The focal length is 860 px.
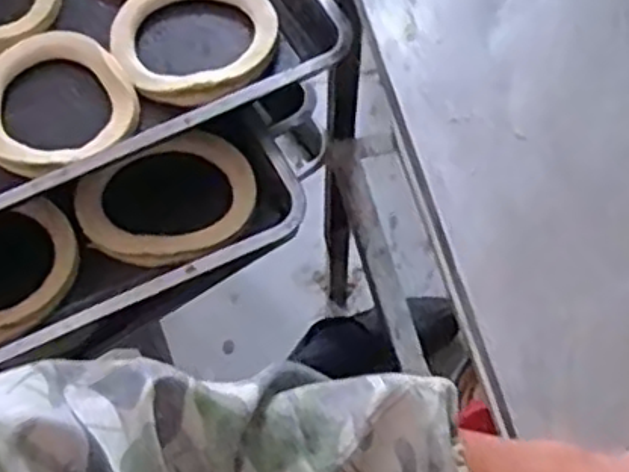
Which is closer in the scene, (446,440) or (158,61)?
(446,440)

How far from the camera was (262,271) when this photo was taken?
57.15 inches

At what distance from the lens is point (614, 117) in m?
0.625

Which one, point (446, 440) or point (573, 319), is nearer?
point (446, 440)

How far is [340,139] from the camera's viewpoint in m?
1.046

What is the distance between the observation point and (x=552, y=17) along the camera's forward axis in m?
0.681

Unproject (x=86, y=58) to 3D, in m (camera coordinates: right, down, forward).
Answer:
(-0.228, -0.177, 0.847)

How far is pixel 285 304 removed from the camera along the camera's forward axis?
58.02 inches

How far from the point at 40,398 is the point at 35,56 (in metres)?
0.600

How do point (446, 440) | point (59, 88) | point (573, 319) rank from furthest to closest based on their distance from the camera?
1. point (59, 88)
2. point (573, 319)
3. point (446, 440)

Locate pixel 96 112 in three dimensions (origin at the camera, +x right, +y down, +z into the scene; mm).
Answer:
(-211, -119, 817)

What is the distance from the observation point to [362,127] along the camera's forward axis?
1.051 m

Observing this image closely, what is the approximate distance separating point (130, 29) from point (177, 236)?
23.3 centimetres

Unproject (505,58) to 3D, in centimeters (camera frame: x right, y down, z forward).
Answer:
(14.3, -13.5, 66.8)

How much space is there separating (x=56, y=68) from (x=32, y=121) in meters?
0.066

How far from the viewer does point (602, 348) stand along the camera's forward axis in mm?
537

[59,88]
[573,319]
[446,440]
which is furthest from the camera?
[59,88]

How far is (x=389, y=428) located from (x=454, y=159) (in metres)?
0.255

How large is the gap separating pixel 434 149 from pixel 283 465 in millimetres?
300

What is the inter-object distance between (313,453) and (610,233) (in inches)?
11.25

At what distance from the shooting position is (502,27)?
0.682m

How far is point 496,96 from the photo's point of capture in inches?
25.52
